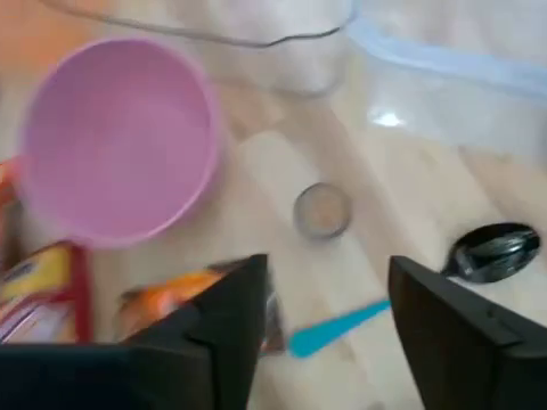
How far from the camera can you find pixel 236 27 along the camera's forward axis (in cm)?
33.9

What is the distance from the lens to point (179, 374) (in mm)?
47

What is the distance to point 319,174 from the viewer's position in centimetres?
31.0

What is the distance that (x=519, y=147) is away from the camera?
0.945 ft

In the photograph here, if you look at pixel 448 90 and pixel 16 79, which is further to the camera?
pixel 16 79

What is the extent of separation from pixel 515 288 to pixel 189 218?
0.876 feet

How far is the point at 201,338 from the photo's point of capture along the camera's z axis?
0.061 m

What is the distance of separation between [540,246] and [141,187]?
12.43 inches

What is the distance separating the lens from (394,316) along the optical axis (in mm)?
99

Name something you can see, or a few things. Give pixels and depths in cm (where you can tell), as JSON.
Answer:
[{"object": "pink bowl", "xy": [116, 136], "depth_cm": 32.7}, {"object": "blue-handled black spoon", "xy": [495, 251], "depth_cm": 26.6}, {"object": "small round jar", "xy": [321, 211], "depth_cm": 30.5}, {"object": "tub", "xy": [522, 84], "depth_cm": 29.4}, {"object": "orange packet", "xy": [176, 302]}]

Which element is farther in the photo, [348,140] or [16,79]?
[16,79]

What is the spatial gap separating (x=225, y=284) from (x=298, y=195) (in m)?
0.229

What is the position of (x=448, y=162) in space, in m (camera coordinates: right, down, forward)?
(0.143, -0.035, 0.295)

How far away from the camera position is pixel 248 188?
31.7 cm

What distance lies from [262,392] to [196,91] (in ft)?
0.779

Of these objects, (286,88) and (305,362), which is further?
(286,88)

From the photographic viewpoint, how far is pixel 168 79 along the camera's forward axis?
0.293m

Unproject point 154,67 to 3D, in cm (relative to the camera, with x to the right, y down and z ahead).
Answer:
(-8.9, -10.3, 28.5)
